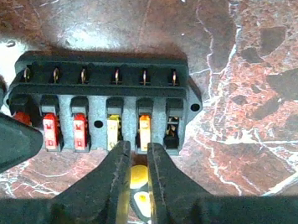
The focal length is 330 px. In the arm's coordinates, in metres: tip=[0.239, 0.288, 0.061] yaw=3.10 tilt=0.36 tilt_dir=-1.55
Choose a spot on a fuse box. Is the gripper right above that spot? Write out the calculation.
Fuse box: at (101, 98)
Going straight down, the gripper lands at: (131, 121)
Error right in the image ≈ -0.014 m
Error up in the image ≈ 0.013 m
Image right, in the arm's axes = (cos(yaw), sin(yaw)) = (cos(3.10), sin(3.10)) = (-0.999, 0.042)
Image up, in the arm's axes = (-sin(yaw), cos(yaw)) = (-0.042, -0.999)
Move = error right * image right + error up * image up = -0.014 * (-0.999, 0.042) + 0.013 * (-0.042, -0.999) = (0.013, -0.014) m
Target = tip + move = (0.239, 0.288) + (0.013, -0.014) = (0.252, 0.274) m
Length of the move = sqrt(0.013^2 + (-0.014)^2) = 0.019 m
Lined up (within 0.02 m)? 0.019 < 0.02, so yes
